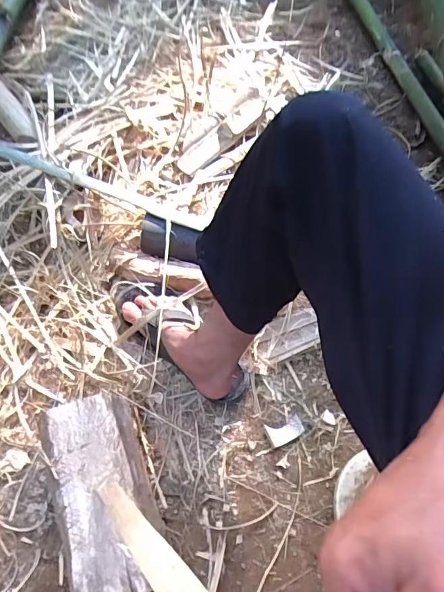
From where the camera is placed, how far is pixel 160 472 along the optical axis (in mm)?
726

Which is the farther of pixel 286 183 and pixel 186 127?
pixel 186 127

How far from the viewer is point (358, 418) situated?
0.50 meters

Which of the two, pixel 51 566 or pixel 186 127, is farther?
pixel 186 127

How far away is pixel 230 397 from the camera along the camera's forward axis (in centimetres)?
74.9

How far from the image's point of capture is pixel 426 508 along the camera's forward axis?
0.636ft

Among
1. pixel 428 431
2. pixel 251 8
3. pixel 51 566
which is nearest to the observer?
pixel 428 431

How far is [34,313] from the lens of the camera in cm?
81.3

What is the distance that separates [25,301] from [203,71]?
673 mm

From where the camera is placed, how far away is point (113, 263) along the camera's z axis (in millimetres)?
838

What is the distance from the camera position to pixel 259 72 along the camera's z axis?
1159 mm

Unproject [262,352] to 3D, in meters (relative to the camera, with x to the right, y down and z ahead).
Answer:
(0.075, 0.105, 0.808)

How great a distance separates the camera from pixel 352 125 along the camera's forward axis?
42.6 cm

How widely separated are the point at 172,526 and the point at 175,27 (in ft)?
3.97

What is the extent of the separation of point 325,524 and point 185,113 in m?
0.88

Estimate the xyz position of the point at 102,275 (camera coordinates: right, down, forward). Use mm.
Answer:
(-232, -40, 859)

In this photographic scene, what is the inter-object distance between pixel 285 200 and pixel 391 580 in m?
0.38

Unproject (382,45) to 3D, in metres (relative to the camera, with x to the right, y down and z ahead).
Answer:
(0.448, -0.699, 1.228)

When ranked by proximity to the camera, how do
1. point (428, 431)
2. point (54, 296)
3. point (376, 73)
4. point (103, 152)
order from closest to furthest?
point (428, 431) → point (54, 296) → point (103, 152) → point (376, 73)

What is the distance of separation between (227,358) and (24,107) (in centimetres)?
78.6

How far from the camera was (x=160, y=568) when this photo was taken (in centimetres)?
33.7

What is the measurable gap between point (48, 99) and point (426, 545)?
1.09 m

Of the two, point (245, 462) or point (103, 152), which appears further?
point (103, 152)
